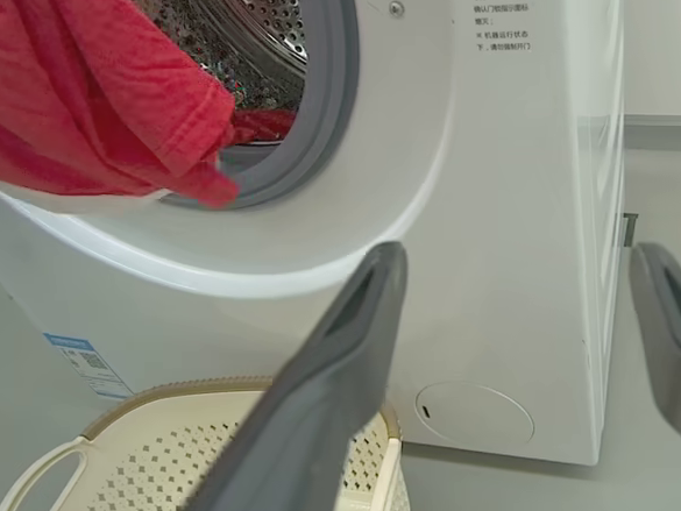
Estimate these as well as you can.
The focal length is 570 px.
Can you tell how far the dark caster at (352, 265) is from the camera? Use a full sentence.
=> I don't see any dark caster in this image.
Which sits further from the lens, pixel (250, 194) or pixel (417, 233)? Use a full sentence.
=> Out of pixel (417, 233) and pixel (250, 194), the one further from the camera is pixel (250, 194).
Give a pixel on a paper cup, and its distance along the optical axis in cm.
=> I don't see the paper cup anywhere in the frame.
